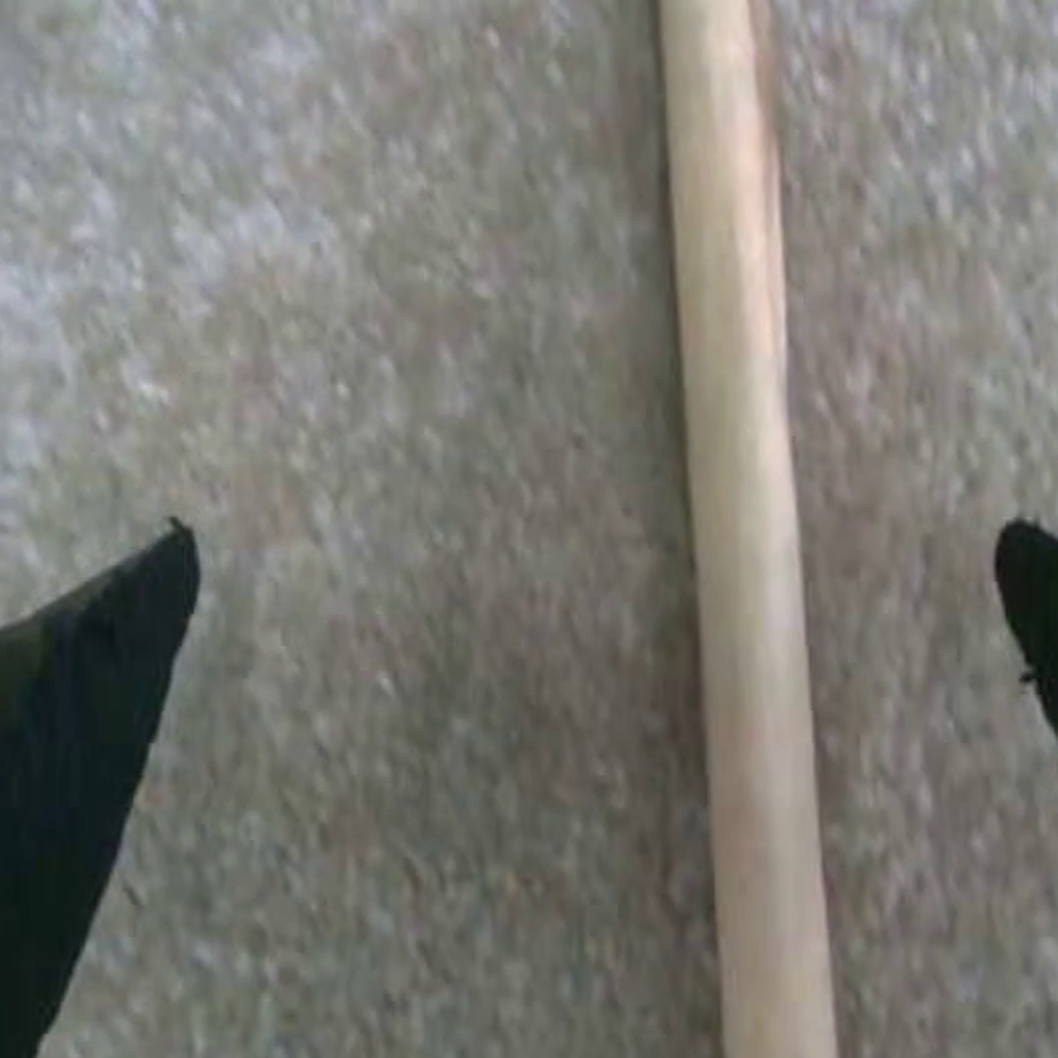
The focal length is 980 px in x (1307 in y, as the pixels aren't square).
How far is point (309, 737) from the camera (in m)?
0.146
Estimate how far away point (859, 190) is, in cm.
15.4
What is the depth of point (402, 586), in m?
0.149
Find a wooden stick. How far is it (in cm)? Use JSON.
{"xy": [774, 931], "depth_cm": 12.2}
